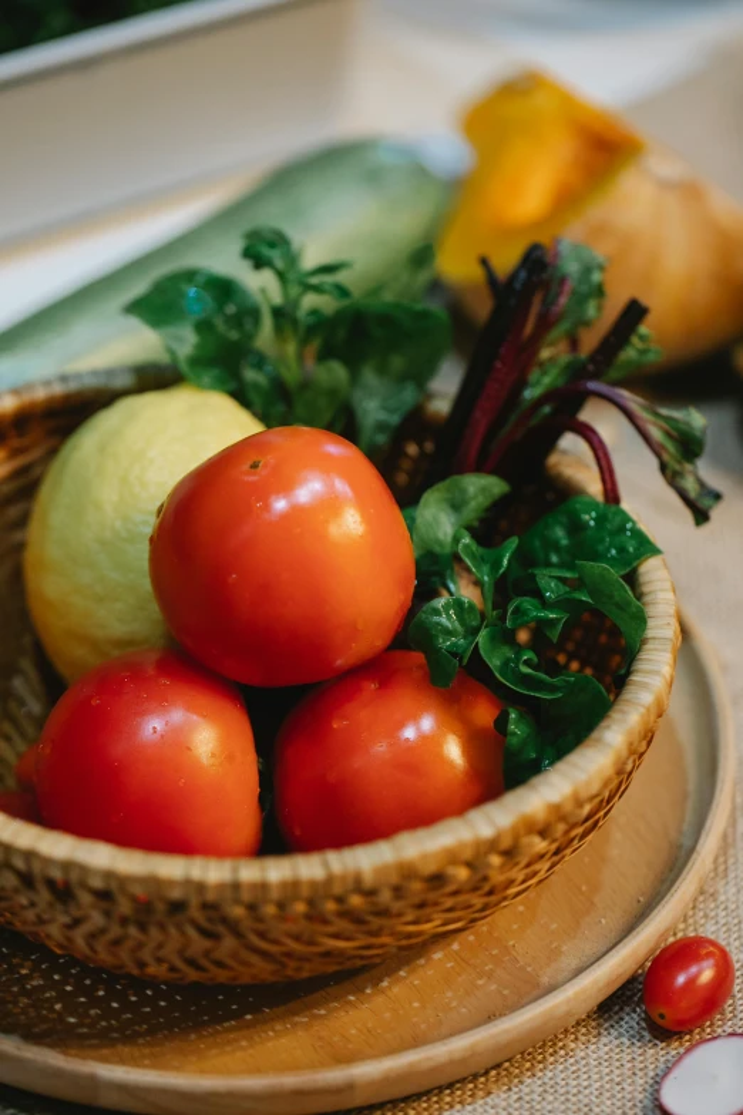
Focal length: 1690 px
The distance from the camera to the yellow lemon at (116, 519) is 45.9 cm.
Checking the spot at (376, 886) against the spot at (40, 568), the farther from the camera turns out to be the spot at (40, 568).
The camera is separated from the fresh herb sprig at (305, 339) by 50.8 cm.
